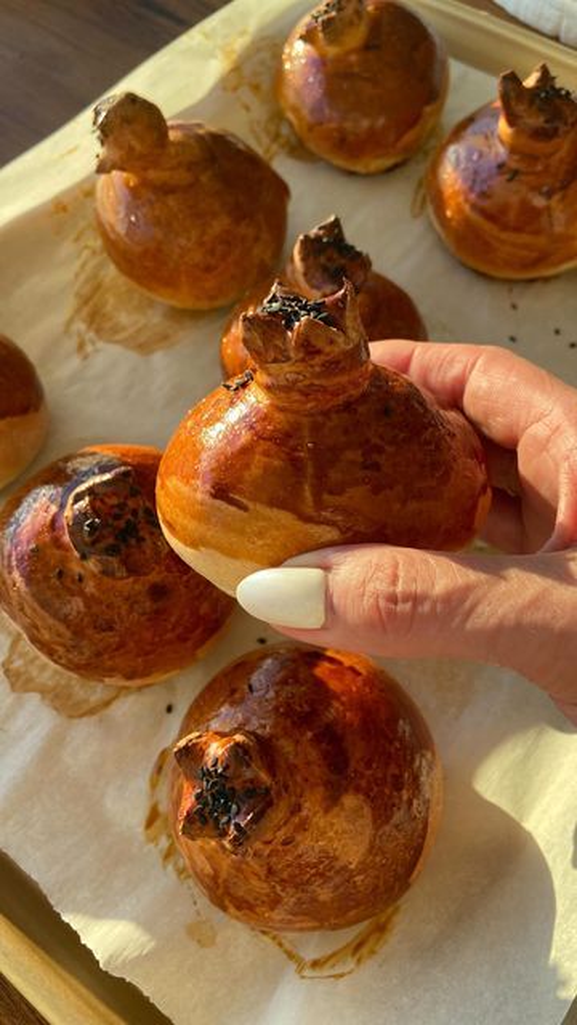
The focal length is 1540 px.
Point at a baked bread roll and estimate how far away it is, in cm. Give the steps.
Location: (314, 452)
Endpoints: (161, 471), (475, 433)
Size in pixels = sqrt((475 - 161)^2 + (471 - 433)^2) = 316 px
Real size: about 7.6 cm
Depth = focal length * real size / size in pixels = 1540 * 7.6 / 316 = 37.0 cm
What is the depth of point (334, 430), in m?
0.365
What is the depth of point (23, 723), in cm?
48.4
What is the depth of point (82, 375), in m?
0.547
